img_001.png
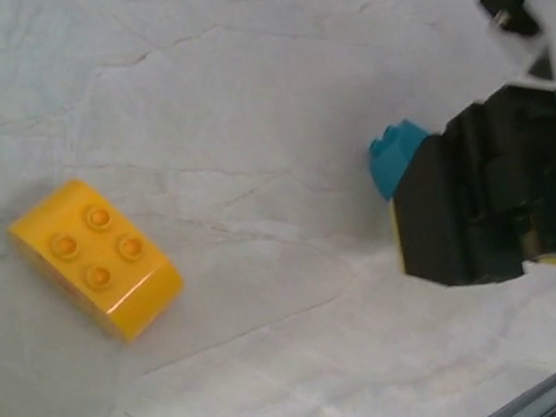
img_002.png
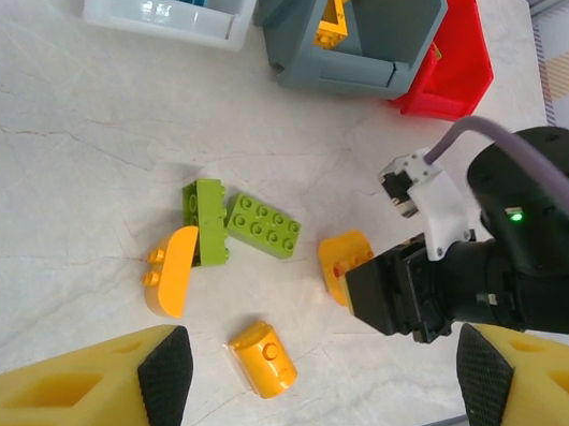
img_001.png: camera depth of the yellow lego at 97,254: 21.0cm
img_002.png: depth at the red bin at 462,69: 53.7cm
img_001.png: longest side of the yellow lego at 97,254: 6.0cm
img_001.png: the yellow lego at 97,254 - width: 3.4cm
